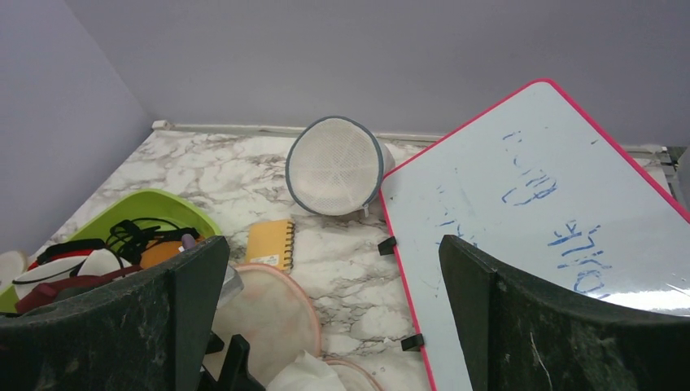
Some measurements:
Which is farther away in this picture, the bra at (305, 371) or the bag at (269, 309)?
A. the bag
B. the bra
A
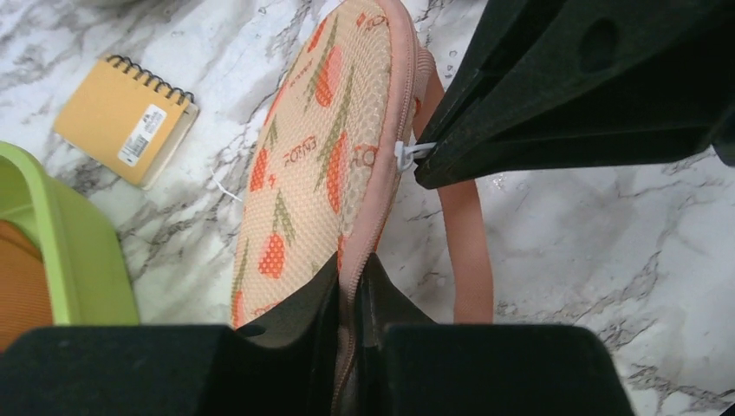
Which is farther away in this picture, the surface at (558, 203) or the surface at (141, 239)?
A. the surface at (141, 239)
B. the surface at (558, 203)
A
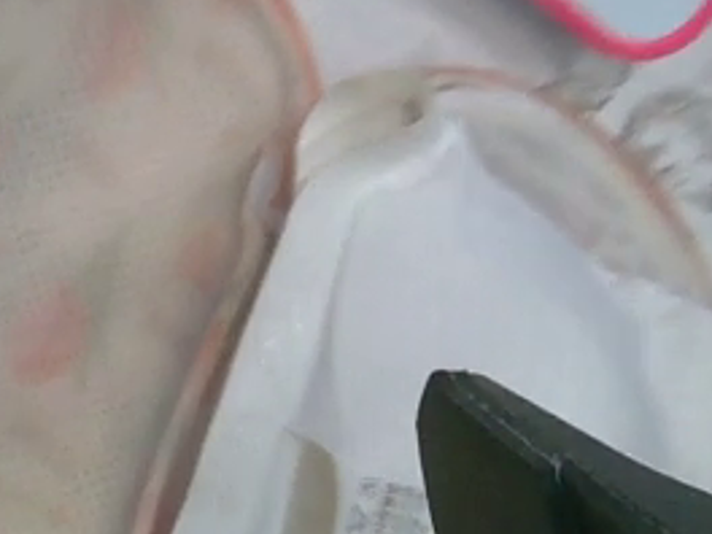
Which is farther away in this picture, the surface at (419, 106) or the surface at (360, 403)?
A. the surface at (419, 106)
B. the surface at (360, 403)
A
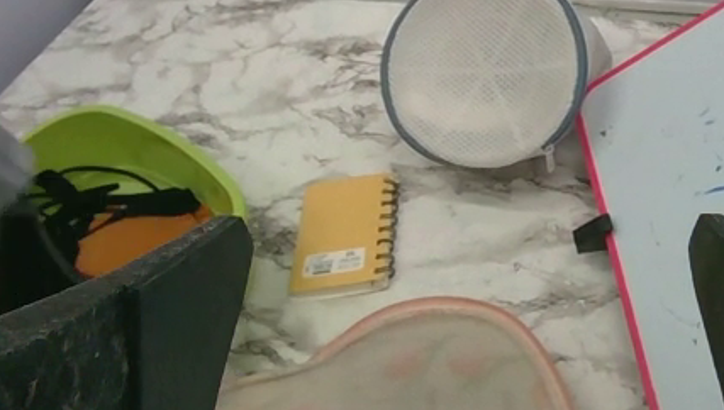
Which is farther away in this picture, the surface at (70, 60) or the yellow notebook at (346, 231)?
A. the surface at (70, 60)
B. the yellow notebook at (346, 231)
A
